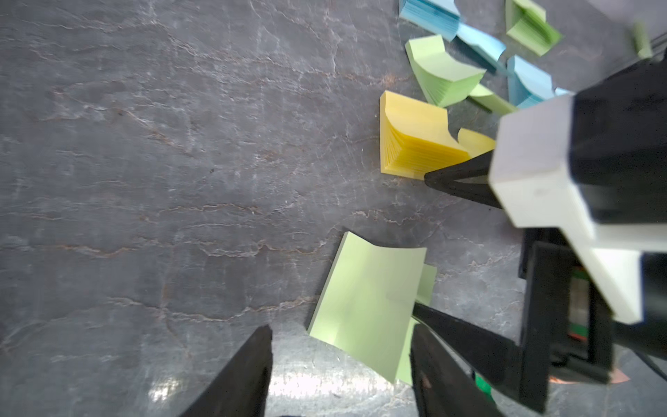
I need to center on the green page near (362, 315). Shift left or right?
right

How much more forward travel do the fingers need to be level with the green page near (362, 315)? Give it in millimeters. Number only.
56

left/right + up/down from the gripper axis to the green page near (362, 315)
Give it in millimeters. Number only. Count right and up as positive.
[19, -55]

